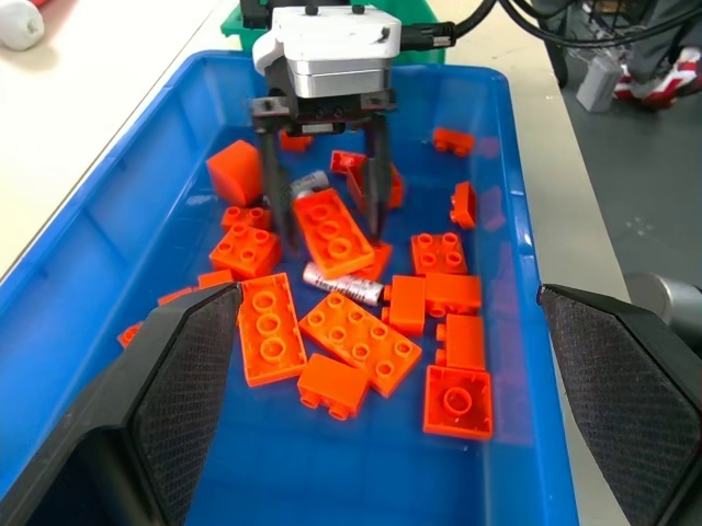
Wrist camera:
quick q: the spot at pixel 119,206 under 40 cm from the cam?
Yes
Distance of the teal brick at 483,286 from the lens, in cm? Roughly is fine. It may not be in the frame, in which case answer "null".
null
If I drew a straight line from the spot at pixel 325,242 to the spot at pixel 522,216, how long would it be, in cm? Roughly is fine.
10
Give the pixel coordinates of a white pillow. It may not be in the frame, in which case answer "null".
null
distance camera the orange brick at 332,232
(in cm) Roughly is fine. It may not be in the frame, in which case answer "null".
24
